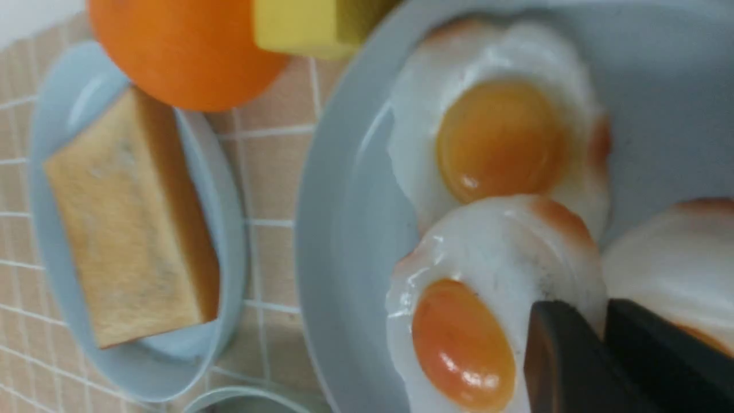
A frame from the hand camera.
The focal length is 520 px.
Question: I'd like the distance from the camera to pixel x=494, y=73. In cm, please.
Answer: 15.1 centimeters

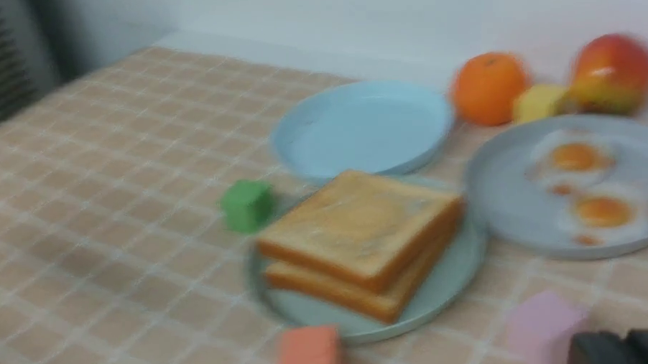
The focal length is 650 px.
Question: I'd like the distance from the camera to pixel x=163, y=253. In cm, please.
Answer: 58.3 centimeters

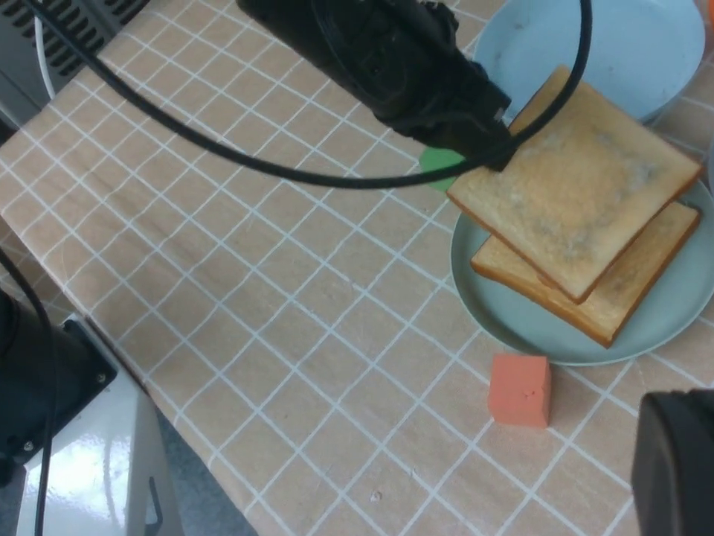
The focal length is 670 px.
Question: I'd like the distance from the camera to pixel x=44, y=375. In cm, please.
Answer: 52.9 centimeters

